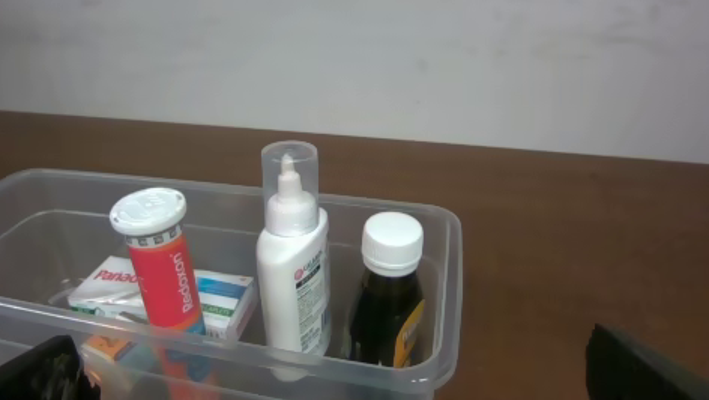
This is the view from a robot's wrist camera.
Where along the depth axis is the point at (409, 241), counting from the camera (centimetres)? 24.2 cm.
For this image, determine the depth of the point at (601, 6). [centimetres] 52.1 cm.
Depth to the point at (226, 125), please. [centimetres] 69.1 cm.
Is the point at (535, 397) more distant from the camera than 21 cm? Yes.
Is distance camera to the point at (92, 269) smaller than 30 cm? No.
